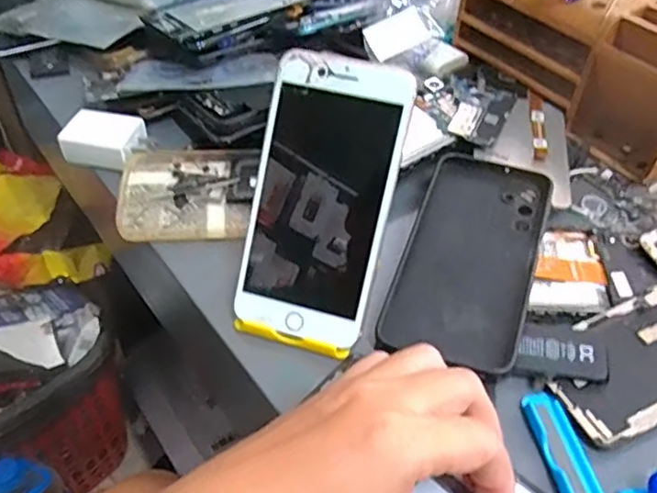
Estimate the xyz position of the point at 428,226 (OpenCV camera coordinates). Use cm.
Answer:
(6.7, -1.3, 40.3)

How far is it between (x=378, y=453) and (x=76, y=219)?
2.420 ft

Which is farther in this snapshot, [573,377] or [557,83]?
[557,83]

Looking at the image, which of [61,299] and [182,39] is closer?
[182,39]

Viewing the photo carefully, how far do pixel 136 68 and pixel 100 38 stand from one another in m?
0.041

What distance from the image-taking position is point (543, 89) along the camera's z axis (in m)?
0.495

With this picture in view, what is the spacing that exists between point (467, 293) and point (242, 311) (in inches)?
5.39

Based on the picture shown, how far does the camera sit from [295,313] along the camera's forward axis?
0.349 m

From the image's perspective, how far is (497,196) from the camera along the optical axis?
1.373 feet

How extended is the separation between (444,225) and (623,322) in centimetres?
12.2

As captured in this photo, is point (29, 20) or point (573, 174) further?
point (29, 20)

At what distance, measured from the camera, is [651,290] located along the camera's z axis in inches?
14.56

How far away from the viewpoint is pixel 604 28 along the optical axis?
0.431 m

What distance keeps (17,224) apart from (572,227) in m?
0.714

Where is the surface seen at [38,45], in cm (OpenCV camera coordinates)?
(-26.4, -18.3, 55.1)

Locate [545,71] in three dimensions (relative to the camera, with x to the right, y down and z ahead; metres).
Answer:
(0.177, -0.143, 0.495)

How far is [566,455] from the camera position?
0.309 meters

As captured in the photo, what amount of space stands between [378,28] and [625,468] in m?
0.367

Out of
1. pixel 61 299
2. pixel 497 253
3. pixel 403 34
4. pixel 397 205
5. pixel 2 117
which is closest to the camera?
pixel 497 253

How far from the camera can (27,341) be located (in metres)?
0.774

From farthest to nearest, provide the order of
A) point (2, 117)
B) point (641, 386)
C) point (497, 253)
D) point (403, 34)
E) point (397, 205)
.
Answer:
point (2, 117), point (403, 34), point (397, 205), point (497, 253), point (641, 386)

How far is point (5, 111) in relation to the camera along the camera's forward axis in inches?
45.10

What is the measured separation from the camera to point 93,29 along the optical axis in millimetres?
530
